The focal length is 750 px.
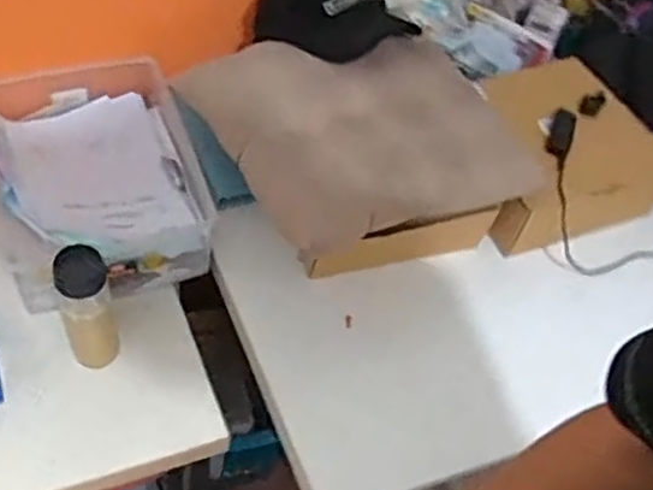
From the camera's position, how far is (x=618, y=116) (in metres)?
1.152

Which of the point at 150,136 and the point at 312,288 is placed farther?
the point at 150,136

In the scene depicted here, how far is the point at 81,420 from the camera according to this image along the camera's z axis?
90.8 centimetres

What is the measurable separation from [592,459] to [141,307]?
639 millimetres

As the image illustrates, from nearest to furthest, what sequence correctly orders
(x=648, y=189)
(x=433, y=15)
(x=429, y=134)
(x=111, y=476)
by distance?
(x=111, y=476) < (x=429, y=134) < (x=648, y=189) < (x=433, y=15)

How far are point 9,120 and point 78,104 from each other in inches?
4.25

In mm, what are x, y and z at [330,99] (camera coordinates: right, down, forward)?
(2, -182, 969)

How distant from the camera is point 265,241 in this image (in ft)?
3.464

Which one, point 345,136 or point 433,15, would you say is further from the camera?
point 433,15

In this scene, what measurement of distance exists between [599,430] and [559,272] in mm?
644

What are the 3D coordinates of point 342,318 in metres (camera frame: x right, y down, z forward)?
(0.020, 0.099, 1.012)

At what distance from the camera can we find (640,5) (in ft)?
4.437

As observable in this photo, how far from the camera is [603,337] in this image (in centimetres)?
104.4

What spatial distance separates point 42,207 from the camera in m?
0.981

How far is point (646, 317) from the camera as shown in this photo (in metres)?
1.061

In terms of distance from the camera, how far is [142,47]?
127.7cm

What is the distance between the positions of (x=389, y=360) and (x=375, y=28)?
1.422 feet

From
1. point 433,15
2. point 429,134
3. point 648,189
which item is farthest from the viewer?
point 433,15

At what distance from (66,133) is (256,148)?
1.308 ft

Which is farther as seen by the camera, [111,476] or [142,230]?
[142,230]

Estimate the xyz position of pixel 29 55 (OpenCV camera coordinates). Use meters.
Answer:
(-0.512, -0.326, 1.270)

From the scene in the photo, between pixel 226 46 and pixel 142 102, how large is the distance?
0.197 meters

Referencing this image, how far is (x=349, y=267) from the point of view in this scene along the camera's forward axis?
1.064 m
